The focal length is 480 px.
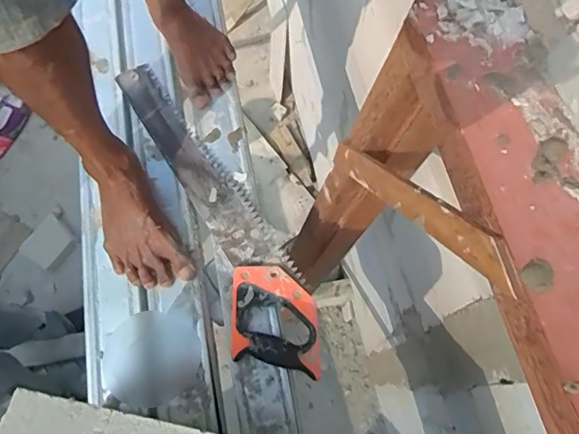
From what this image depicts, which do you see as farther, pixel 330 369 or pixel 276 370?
pixel 330 369

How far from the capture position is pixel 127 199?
657 millimetres

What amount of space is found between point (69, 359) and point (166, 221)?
1974 mm

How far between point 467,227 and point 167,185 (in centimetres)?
48.5

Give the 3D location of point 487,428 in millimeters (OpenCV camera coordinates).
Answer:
(334, 358, 817)

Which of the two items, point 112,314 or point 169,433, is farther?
point 112,314

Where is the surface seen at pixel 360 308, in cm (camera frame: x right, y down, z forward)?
(33.9, 43.4, 229.5)

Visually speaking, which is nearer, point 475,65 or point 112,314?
point 475,65

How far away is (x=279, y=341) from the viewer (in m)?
0.614

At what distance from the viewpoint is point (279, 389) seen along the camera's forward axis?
2.046 feet

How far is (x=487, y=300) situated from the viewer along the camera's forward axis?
69.8cm

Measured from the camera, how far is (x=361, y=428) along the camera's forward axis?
2.245 m

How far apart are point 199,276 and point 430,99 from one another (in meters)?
0.410

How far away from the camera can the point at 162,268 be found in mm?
671

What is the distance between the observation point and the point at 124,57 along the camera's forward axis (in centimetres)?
83.1

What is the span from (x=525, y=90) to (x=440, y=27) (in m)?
0.092

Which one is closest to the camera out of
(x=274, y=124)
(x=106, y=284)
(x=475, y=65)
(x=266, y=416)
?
(x=475, y=65)

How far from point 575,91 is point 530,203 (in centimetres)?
10.8

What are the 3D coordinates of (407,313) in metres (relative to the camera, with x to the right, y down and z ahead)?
(0.306, 0.251, 1.254)

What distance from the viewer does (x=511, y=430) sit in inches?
28.33

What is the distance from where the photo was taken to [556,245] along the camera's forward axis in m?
0.356

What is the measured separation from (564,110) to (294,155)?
232.7cm

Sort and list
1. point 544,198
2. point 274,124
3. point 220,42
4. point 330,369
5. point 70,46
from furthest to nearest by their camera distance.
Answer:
point 274,124 → point 330,369 → point 220,42 → point 70,46 → point 544,198
